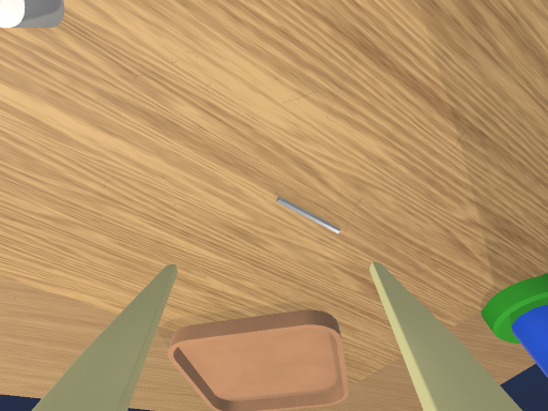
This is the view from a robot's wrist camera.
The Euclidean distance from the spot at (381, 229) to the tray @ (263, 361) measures 24 centimetres.
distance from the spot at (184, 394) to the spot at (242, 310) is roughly 23 centimetres
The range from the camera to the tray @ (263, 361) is 34 centimetres.
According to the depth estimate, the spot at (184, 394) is 41 centimetres from the camera.
